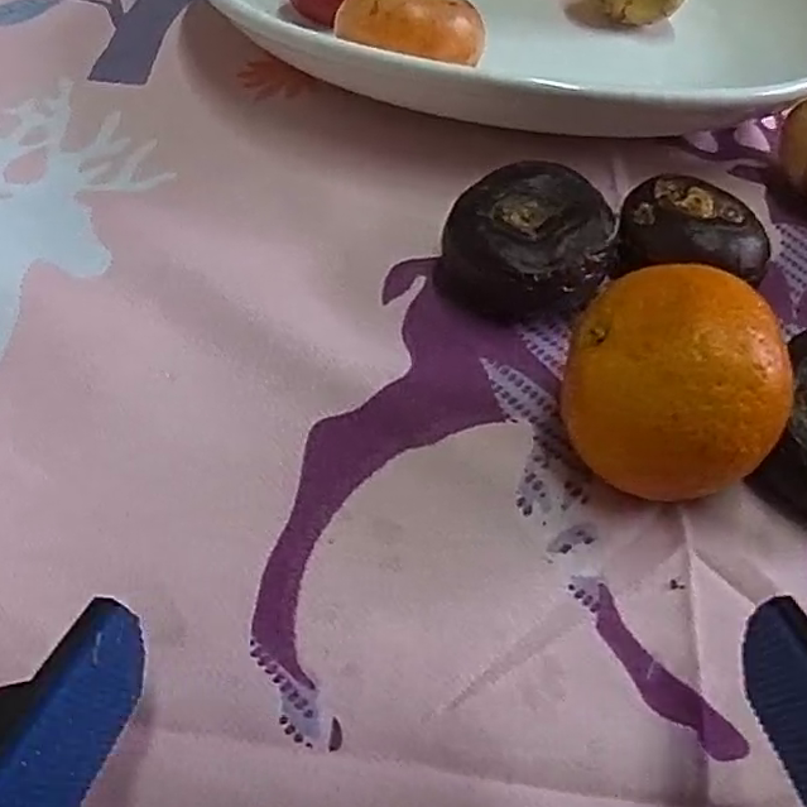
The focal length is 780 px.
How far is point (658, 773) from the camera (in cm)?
12.4
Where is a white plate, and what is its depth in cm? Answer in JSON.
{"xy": [764, 28], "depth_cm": 27.4}
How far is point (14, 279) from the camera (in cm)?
17.8
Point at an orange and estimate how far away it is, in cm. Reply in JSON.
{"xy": [673, 399], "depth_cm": 13.0}
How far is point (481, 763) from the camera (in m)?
0.12
